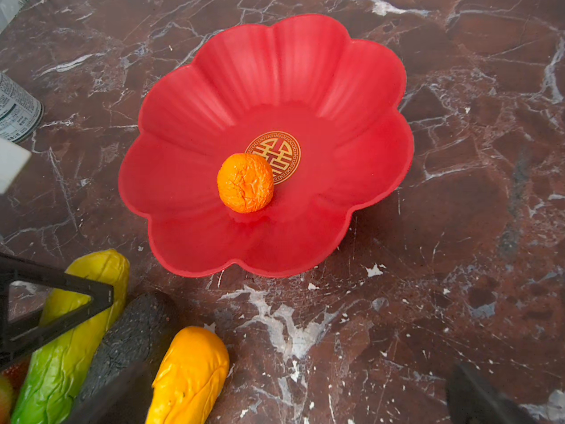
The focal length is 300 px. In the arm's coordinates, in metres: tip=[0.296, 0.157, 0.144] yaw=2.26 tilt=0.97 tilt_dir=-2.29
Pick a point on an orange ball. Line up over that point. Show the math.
Orange ball: pixel (246, 183)
Where the gripper would land: (337, 374)
Error right in the picture ≈ -0.060 m
Error up in the picture ≈ 0.128 m
Picture right, in the arm's axes = (cos(yaw), sin(yaw)) = (cos(2.26), sin(2.26)) = (-0.636, 0.772)
Picture up, in the arm's axes = (-sin(yaw), cos(yaw)) = (-0.772, -0.636)
Move = error right · picture right + error up · picture up = -0.060 · (-0.636, 0.772) + 0.128 · (-0.772, -0.636) = (-0.061, -0.128) m
Goal = tip + move = (0.296, 0.157) + (-0.061, -0.128) = (0.235, 0.029) m
Length of the move = √((-0.061)² + (-0.128)²) = 0.142 m
Lined up to begin with (within 0.02 m)? 0.142 ≥ 0.02, so no
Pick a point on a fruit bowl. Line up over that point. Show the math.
Fruit bowl: pixel (295, 41)
Where the gripper would land: (337, 374)
Error right in the picture ≈ -0.017 m
Error up in the picture ≈ 0.277 m
Picture right, in the arm's axes = (cos(yaw), sin(yaw)) = (cos(2.26), sin(2.26)) = (-0.636, 0.772)
Picture up, in the arm's axes = (-sin(yaw), cos(yaw)) = (-0.772, -0.636)
Move = error right · picture right + error up · picture up = -0.017 · (-0.636, 0.772) + 0.277 · (-0.772, -0.636) = (-0.203, -0.189) m
Goal = tip + move = (0.296, 0.157) + (-0.203, -0.189) = (0.093, -0.032) m
Length of the move = √((-0.203)² + (-0.189)²) = 0.277 m
Lined up to begin with (within 0.02 m)? 0.277 ≥ 0.02, so no
